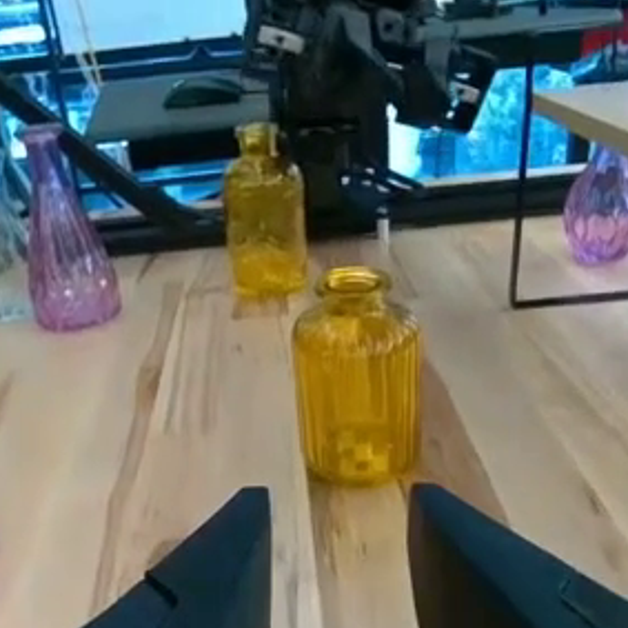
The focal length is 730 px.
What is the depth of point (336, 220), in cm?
68.9
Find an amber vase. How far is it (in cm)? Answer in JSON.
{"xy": [356, 336], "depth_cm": 32.1}
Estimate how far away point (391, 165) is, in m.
0.73
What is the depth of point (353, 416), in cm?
33.7
